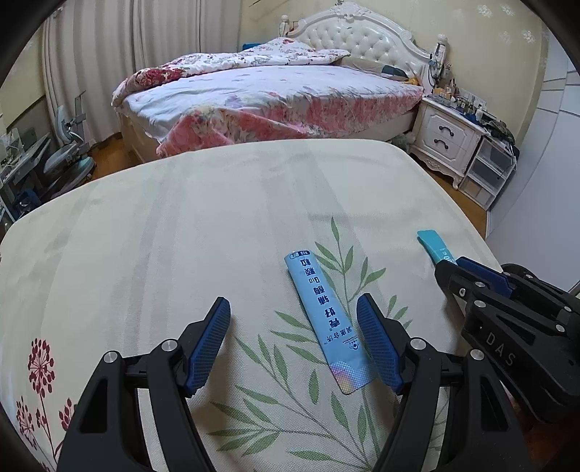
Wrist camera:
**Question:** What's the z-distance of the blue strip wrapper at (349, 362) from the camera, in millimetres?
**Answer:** Approx. 104mm.

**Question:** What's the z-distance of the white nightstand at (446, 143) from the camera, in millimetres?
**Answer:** Approx. 1223mm.

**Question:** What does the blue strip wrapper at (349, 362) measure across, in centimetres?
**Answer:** Approx. 1.9cm.

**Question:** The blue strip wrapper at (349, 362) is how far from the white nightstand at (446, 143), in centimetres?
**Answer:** Approx. 175.5cm.

